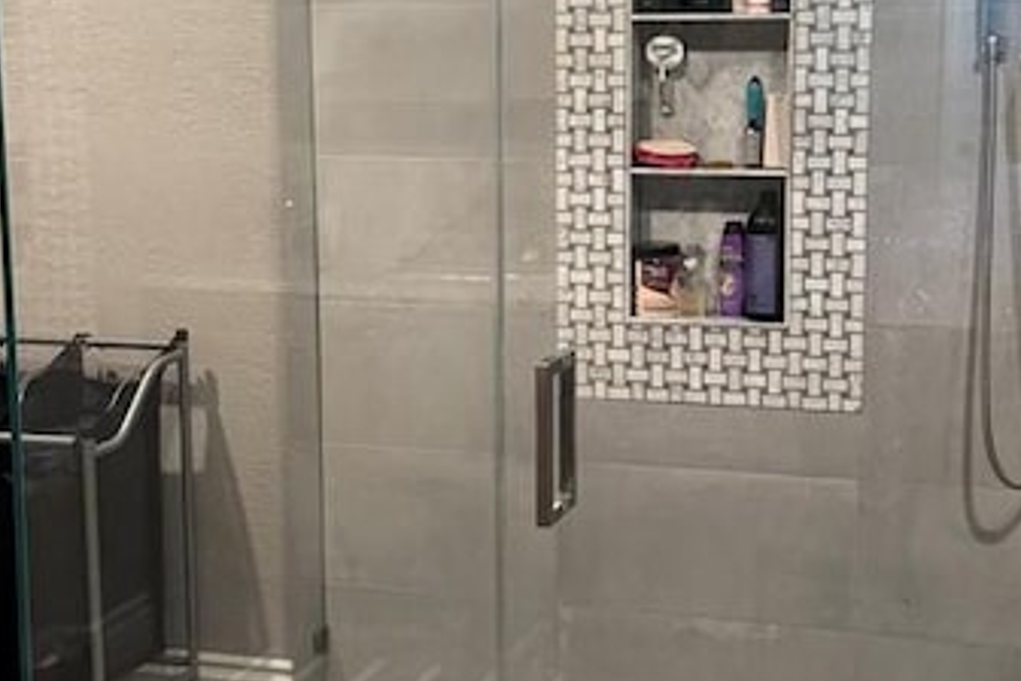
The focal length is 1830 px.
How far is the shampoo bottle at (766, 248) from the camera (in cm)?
281.2
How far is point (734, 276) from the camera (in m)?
2.83
